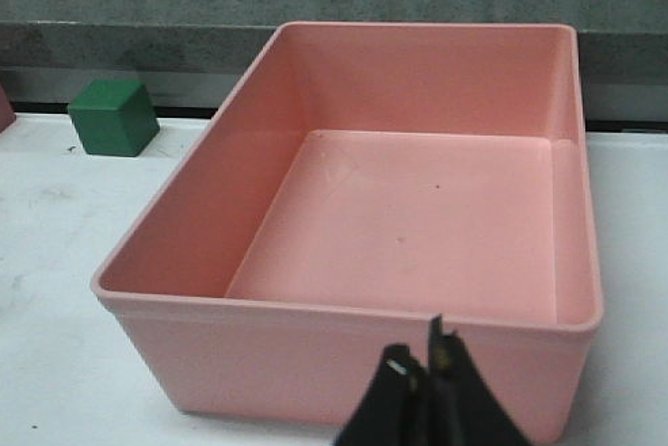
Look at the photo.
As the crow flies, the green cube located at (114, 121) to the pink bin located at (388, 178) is 24 centimeters.
